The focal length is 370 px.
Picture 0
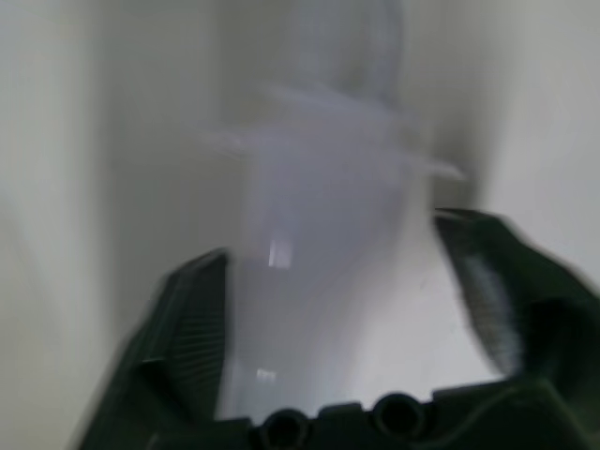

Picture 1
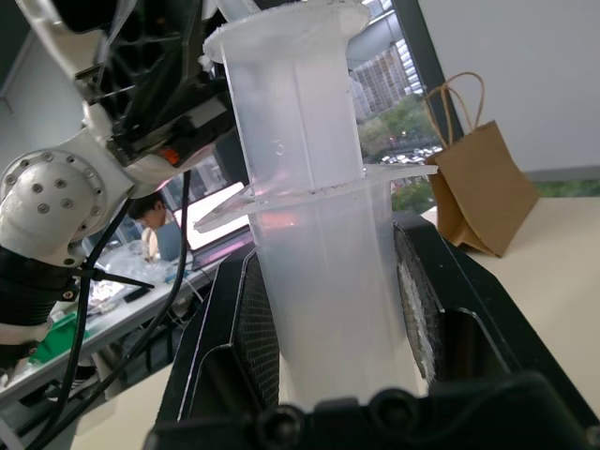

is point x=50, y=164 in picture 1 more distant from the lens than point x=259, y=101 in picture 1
yes
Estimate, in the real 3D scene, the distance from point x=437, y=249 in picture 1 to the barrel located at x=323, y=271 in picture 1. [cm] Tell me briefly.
Around 2.3 cm.
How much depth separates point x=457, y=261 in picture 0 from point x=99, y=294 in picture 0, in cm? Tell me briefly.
Close to 4.4 cm.
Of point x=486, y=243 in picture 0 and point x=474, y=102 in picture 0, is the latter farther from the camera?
yes
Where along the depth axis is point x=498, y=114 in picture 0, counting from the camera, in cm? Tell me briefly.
I'd say 9.8 cm.
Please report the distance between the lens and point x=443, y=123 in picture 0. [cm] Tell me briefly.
9.9 cm, roughly.
